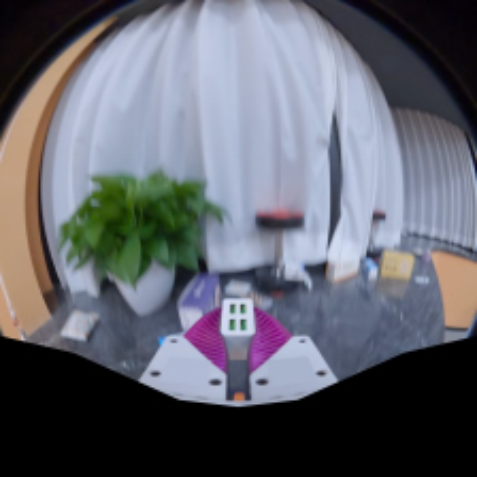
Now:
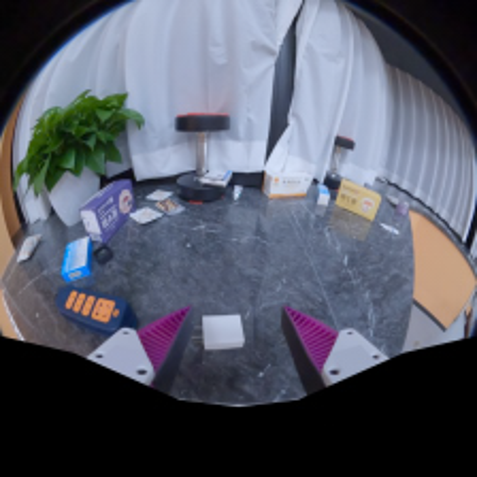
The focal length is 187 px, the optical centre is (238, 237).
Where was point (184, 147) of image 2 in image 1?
[256, 240]
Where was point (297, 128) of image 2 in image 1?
[348, 215]
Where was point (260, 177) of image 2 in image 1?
[323, 264]
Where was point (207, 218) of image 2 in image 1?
[297, 308]
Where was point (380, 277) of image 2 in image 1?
[423, 319]
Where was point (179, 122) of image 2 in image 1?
[263, 220]
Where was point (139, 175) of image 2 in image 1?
[212, 267]
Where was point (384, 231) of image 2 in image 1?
[418, 284]
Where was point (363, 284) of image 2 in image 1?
[415, 327]
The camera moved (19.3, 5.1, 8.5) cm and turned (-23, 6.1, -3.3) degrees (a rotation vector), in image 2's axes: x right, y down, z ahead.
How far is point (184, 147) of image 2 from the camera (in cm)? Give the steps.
In image 1: (256, 240)
Lens distortion: too large to triangulate
Depth ≈ 58.2 cm
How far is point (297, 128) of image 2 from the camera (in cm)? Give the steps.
In image 1: (348, 215)
Lens distortion: too large to triangulate
Depth ≈ 56.7 cm
